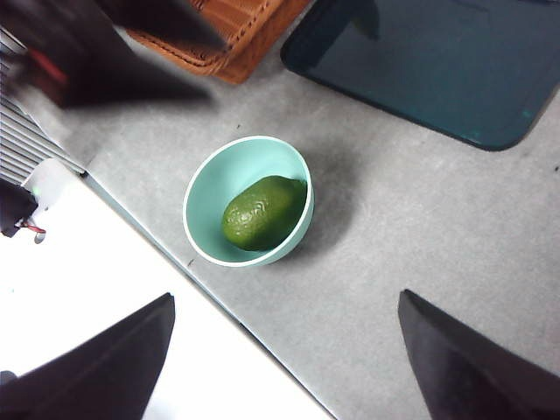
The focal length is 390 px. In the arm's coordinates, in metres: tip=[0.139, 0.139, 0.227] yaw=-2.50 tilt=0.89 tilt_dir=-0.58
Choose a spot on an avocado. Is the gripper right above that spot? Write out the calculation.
Avocado: pixel (263, 213)
Where the gripper would land: (395, 361)
Gap right in the image ≈ -0.085 m
Gap up in the image ≈ 0.112 m
Image right, in the arm's axes = (cos(yaw), sin(yaw)) = (cos(-2.50), sin(-2.50)) = (-0.801, -0.598)
Image up, in the arm's axes = (-sin(yaw), cos(yaw)) = (0.598, -0.801)
Move = gap right × image right + gap up × image up = -0.085 × (-0.801, -0.598) + 0.112 × (0.598, -0.801) = (0.135, -0.039) m
Goal = tip + move = (0.139, 0.139) + (0.135, -0.039) = (0.274, 0.100) m
Length of the move = √(0.135² + (-0.039)²) = 0.141 m
Lined up (within 0.02 m)? 0.141 ≥ 0.02, so no
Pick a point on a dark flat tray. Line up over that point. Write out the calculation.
Dark flat tray: pixel (437, 62)
Where the gripper would land: (395, 361)
Gap right in the image ≈ 0.070 m
Gap up in the image ≈ 0.260 m
Image right, in the arm's axes = (cos(yaw), sin(yaw)) = (cos(-2.50), sin(-2.50)) = (-0.801, -0.598)
Image up, in the arm's axes = (-sin(yaw), cos(yaw)) = (0.598, -0.801)
Move = gap right × image right + gap up × image up = 0.070 × (-0.801, -0.598) + 0.260 × (0.598, -0.801) = (0.099, -0.250) m
Goal = tip + move = (0.139, 0.139) + (0.099, -0.250) = (0.238, -0.111) m
Length of the move = √(0.099² + (-0.250)²) = 0.269 m
Already lined up (within 0.02 m)? 0.269 ≥ 0.02, so no
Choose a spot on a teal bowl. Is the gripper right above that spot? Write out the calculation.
Teal bowl: pixel (204, 189)
Where the gripper would land: (395, 361)
Gap right in the image ≈ -0.148 m
Gap up in the image ≈ 0.148 m
Image right, in the arm's axes = (cos(yaw), sin(yaw)) = (cos(-2.50), sin(-2.50)) = (-0.801, -0.598)
Image up, in the arm's axes = (-sin(yaw), cos(yaw)) = (0.598, -0.801)
Move = gap right × image right + gap up × image up = -0.148 × (-0.801, -0.598) + 0.148 × (0.598, -0.801) = (0.207, -0.030) m
Goal = tip + move = (0.139, 0.139) + (0.207, -0.030) = (0.346, 0.109) m
Length of the move = √(0.207² + (-0.030)²) = 0.209 m
Lined up (within 0.02 m)? 0.209 ≥ 0.02, so no
